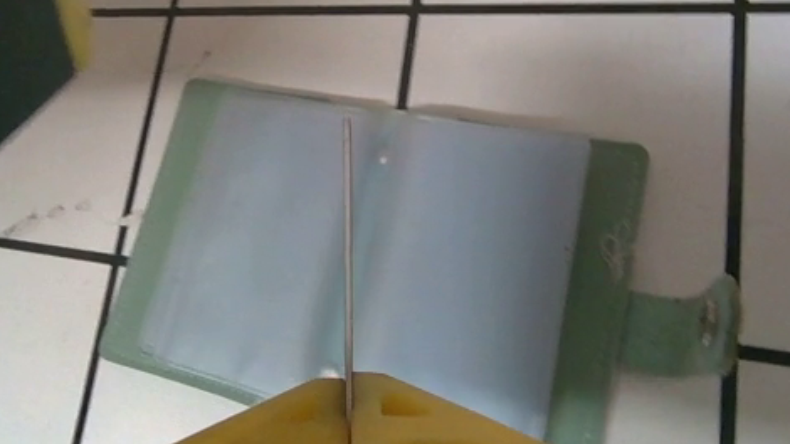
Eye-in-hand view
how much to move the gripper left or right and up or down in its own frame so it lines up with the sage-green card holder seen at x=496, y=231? Move 0.047m right and 0.033m down.
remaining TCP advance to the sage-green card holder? About 0.103m.
